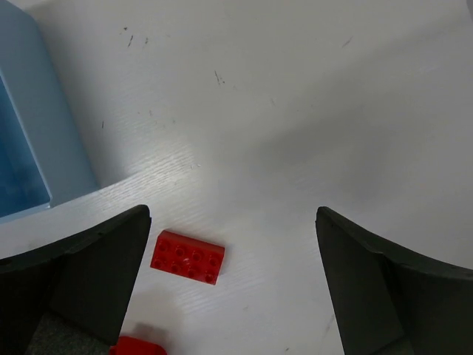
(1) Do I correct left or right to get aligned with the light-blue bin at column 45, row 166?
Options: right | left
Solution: left
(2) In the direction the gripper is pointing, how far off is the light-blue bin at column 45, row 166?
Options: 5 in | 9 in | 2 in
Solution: 2 in
